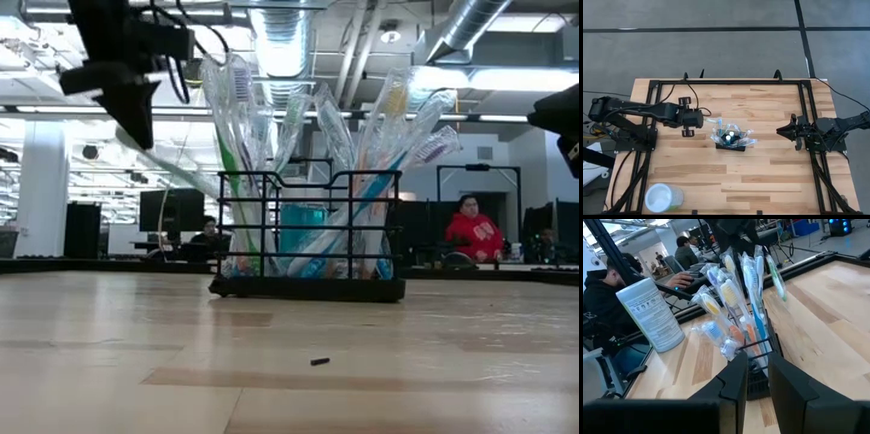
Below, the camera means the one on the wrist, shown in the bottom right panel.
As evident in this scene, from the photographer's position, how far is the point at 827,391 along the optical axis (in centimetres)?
6.1

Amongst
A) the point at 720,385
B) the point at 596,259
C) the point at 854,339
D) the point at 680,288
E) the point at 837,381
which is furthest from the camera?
the point at 596,259

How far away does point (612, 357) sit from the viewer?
0.992 metres

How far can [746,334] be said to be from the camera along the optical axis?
24.8 cm

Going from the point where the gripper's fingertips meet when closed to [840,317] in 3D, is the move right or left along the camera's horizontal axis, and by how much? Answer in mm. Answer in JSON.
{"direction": "right", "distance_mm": 225}

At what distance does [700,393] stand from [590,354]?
1273mm

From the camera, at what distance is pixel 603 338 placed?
32.58 inches

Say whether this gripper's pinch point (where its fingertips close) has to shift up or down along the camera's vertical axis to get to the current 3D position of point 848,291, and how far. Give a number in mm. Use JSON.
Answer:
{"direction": "up", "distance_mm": 108}

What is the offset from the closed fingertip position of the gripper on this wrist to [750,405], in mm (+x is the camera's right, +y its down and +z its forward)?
(20, 106, 196)

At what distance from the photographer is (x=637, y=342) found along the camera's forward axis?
851mm

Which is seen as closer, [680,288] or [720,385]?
[720,385]

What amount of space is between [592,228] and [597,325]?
35.5 centimetres

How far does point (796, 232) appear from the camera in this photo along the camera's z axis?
18.168 ft

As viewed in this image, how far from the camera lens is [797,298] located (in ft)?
1.831

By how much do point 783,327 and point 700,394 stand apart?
0.419m

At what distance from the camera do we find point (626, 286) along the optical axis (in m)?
0.723

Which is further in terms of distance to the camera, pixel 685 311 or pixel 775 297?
pixel 685 311

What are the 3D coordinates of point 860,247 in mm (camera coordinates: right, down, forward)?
(2306, -1361, 3165)

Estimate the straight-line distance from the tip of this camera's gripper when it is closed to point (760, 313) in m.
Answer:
0.166

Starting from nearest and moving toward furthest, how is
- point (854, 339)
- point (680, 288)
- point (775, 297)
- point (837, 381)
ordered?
point (837, 381)
point (854, 339)
point (775, 297)
point (680, 288)

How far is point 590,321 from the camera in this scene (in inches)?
30.92

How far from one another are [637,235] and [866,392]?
5240 mm

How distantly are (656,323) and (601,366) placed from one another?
0.887 metres

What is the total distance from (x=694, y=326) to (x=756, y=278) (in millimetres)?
459

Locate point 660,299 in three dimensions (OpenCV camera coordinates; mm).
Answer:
(-195, -81, 596)

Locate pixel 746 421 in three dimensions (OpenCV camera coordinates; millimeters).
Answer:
(29, 141, 283)

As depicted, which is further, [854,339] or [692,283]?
[692,283]
